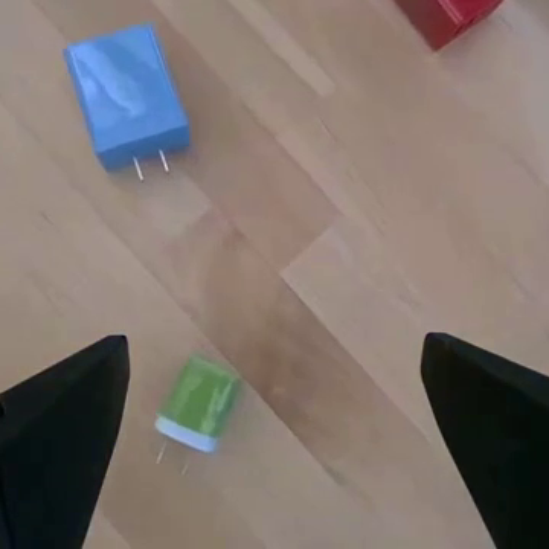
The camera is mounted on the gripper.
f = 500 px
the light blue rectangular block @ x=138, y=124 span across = 4.3 centimetres
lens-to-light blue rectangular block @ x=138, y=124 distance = 23.0 centimetres
